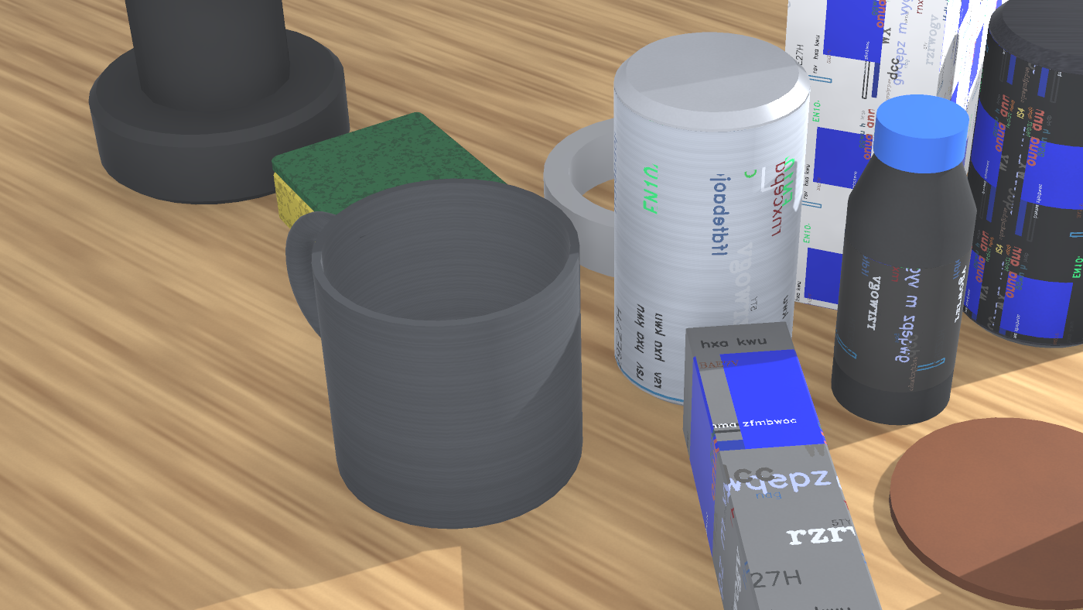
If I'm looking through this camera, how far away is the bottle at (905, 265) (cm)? Around 56.1 centimeters.
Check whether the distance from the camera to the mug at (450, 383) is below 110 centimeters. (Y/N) Y
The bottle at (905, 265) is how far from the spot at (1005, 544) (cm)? Roughly 9.7 centimeters in a straight line.
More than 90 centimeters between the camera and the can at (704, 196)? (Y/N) N
